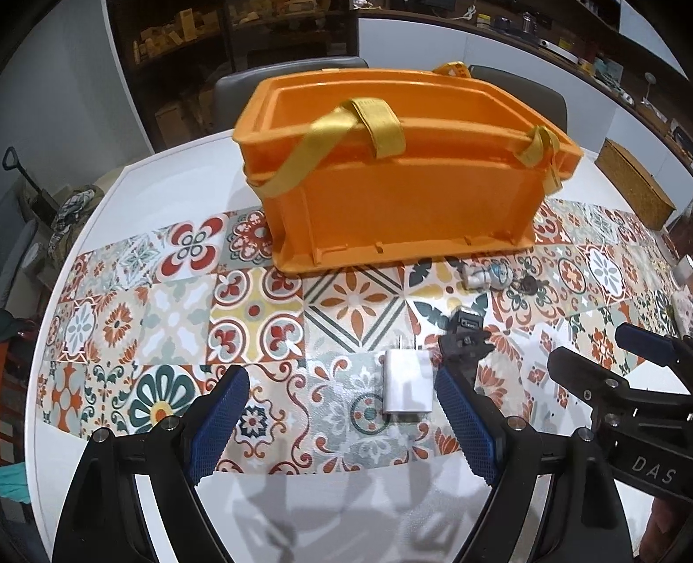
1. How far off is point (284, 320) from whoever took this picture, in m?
0.231
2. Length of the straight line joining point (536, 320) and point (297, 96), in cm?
35.0
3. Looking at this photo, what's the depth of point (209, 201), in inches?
13.3
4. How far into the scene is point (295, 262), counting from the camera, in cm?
24.6
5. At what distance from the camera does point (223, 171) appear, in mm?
380
